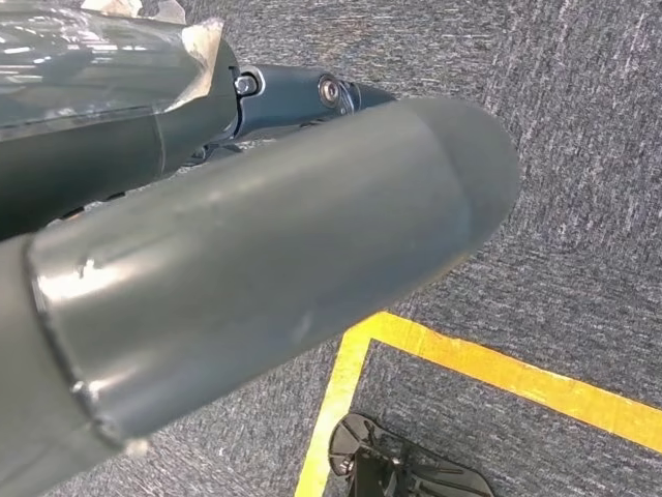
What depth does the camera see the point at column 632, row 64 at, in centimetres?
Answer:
41.8 cm.
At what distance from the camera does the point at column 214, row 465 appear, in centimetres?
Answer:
59.4 cm.
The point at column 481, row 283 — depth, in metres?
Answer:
0.465 m.
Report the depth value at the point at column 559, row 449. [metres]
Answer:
0.433 m.
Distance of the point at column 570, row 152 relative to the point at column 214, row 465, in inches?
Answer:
22.3 in.
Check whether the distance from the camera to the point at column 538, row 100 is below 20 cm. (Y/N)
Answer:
N.
